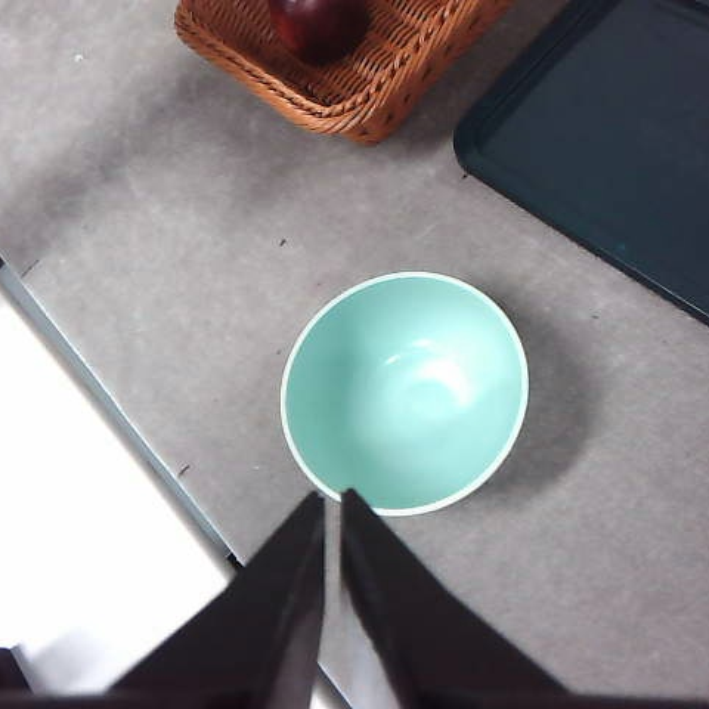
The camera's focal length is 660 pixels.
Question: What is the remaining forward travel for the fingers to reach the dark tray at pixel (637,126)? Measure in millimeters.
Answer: 289mm

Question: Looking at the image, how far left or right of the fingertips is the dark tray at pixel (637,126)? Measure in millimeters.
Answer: 171mm right

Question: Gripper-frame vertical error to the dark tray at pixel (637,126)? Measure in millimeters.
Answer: 55mm up

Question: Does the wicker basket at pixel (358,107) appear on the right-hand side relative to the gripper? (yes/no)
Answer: yes

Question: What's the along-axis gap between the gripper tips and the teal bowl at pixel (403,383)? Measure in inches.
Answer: 9.3in

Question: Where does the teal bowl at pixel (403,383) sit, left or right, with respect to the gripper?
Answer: right

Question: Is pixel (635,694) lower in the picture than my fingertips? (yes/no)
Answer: yes

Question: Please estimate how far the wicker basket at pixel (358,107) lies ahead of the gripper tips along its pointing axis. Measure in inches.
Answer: 11.6in

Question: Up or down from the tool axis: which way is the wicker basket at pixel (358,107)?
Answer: up

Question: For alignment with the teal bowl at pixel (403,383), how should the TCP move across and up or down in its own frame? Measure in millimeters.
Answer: 41mm right / 78mm down

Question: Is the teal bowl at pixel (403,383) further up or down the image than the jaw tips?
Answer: up

